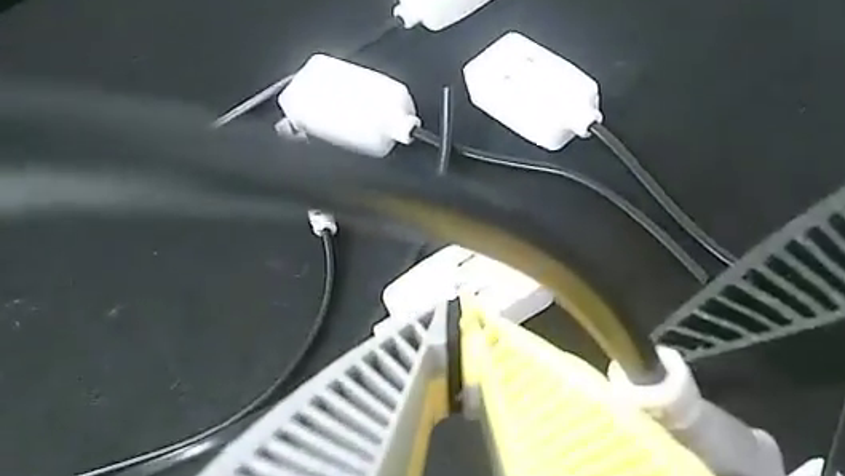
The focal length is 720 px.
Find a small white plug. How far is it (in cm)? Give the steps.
Pixel: (534, 91)
Edges: (510, 129), (557, 55)
Size in the image = √((557 − 510)² + (129 − 55)²) = 88 px
Actual size ≈ 3.4 cm
Distance = focal length × actual size / size in the image = 720 × 3.4 / 88 = 27.8 cm
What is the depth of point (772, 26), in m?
0.30
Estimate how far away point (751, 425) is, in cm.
21.1
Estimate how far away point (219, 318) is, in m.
0.26
